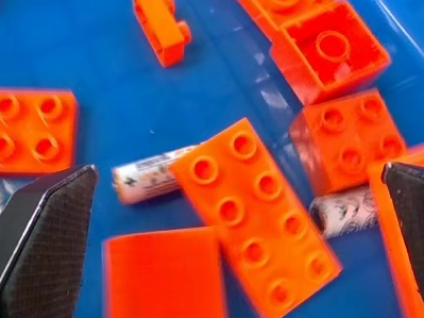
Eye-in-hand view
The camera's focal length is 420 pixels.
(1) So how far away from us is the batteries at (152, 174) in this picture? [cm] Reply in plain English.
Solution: The depth of the batteries at (152, 174) is 13.8 cm.
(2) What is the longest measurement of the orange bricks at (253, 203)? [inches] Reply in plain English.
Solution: The maximum extent of the orange bricks at (253, 203) is roughly 2.3 in.
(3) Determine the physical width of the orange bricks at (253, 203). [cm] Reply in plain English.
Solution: From the image, the width of the orange bricks at (253, 203) is estimated at 2.9 cm.
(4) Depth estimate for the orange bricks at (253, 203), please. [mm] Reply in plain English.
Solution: The camera sees the orange bricks at (253, 203) at a depth of 133 mm.
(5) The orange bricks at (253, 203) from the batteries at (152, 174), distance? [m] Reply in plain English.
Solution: The segment joining the orange bricks at (253, 203) and the batteries at (152, 174) has a length of 0.034 m.
